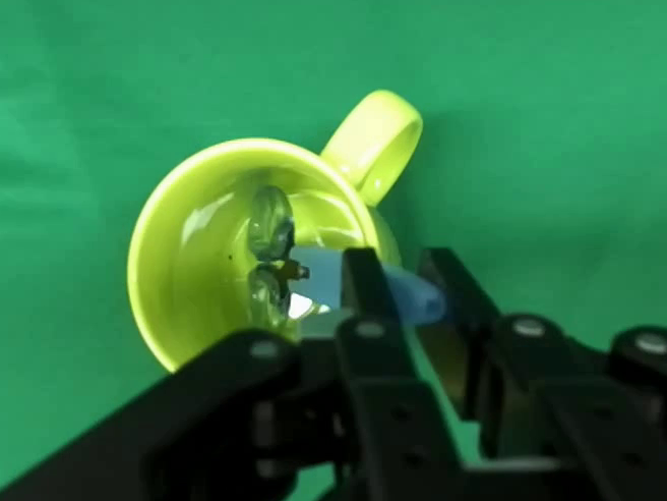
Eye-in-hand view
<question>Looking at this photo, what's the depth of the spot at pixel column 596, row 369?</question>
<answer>127 mm</answer>
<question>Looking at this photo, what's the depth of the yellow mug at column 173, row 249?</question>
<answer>270 mm</answer>
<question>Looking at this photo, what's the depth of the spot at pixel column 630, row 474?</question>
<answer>90 mm</answer>
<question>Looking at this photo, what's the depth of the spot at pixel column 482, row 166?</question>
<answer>330 mm</answer>
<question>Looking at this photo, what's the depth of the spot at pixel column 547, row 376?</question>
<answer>114 mm</answer>
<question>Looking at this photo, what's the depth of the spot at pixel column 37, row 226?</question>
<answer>365 mm</answer>
